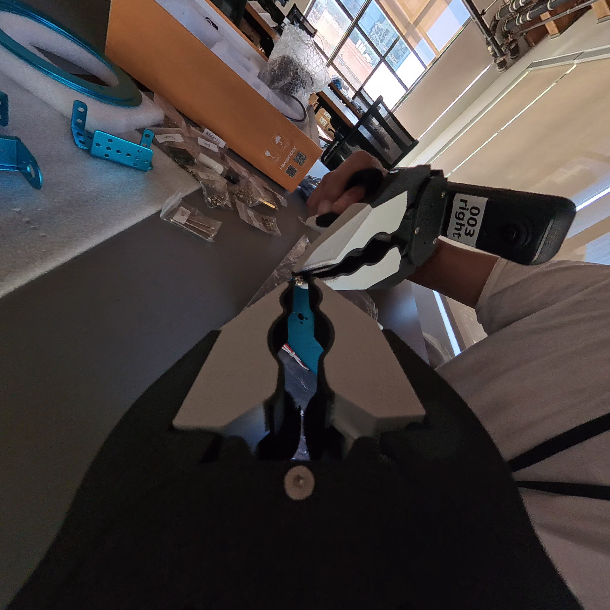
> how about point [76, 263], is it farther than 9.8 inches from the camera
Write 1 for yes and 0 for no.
0
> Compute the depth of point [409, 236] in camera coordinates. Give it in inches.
Looks like 8.1 inches.
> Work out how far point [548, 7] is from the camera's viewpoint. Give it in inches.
Maybe 122.5 inches.
